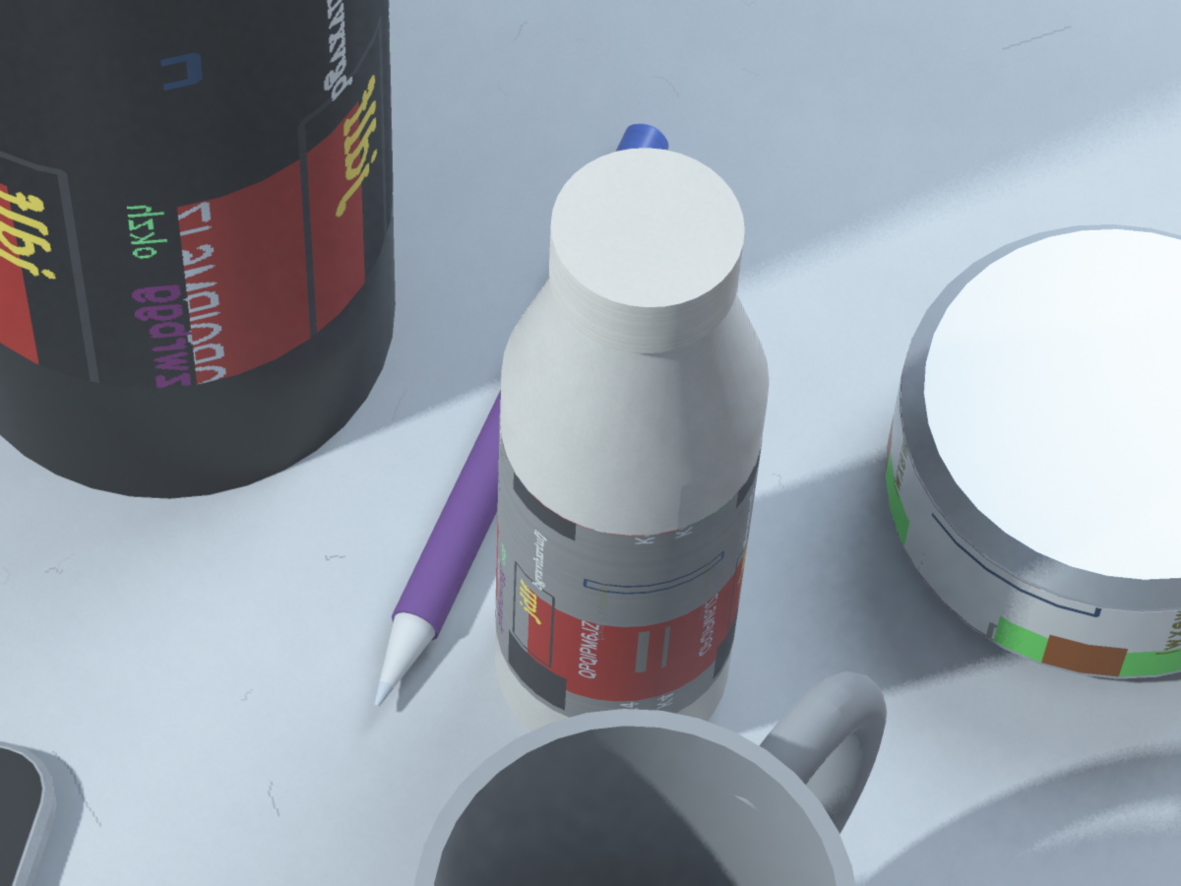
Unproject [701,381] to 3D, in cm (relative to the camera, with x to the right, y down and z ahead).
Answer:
(1.8, -1.0, 56.7)

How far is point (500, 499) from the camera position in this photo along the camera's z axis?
61.6cm

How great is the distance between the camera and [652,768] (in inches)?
22.69

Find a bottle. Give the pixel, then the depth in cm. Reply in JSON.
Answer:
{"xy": [628, 449], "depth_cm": 57.2}

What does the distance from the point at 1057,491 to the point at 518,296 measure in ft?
0.404

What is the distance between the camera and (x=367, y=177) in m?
0.644

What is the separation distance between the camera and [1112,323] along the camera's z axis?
2.214ft

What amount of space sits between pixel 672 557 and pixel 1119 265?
0.432ft

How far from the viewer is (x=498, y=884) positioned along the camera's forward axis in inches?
23.45

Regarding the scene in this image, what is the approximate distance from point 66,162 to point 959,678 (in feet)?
0.647

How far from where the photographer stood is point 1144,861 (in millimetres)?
655

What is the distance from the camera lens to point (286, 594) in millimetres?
678

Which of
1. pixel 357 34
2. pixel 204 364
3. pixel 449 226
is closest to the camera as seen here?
pixel 357 34

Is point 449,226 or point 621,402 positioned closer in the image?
point 621,402

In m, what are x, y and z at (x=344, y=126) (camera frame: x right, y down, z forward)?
(-0.043, -0.055, 0.620)

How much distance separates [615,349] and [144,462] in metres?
0.148

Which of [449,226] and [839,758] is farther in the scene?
[449,226]

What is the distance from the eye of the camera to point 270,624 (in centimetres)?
67.5
